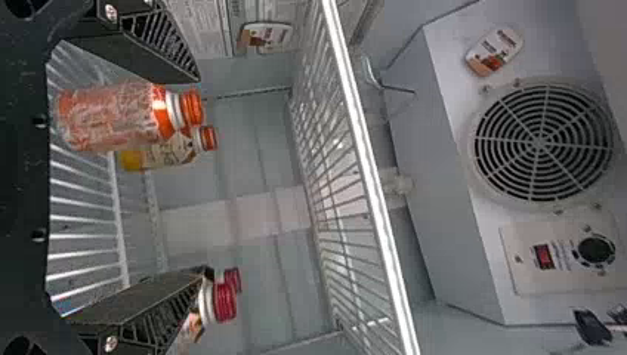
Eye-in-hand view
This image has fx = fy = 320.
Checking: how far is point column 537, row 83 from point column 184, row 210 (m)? About 0.588 m.
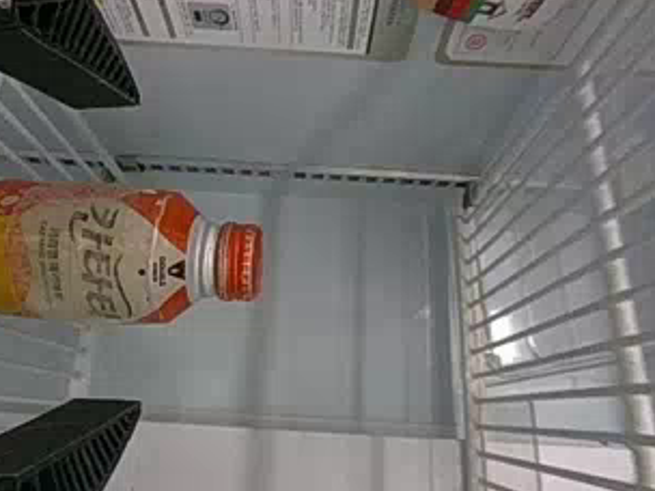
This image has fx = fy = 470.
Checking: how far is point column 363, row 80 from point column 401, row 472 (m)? About 0.256 m.
